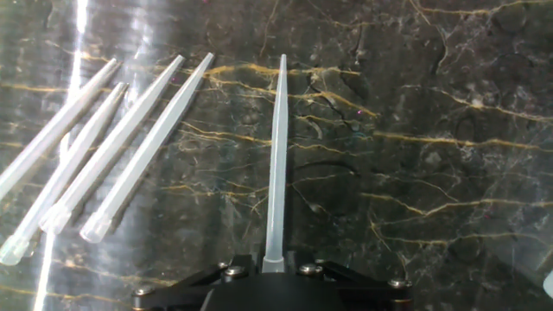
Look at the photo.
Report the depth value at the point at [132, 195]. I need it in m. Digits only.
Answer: 0.269
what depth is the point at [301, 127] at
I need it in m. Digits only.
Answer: 0.256
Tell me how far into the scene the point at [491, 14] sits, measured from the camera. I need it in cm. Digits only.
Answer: 24.0
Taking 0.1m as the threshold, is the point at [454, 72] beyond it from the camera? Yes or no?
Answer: yes
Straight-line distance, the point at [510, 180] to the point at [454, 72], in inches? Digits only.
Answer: 3.1
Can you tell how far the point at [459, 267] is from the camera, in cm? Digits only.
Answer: 25.7
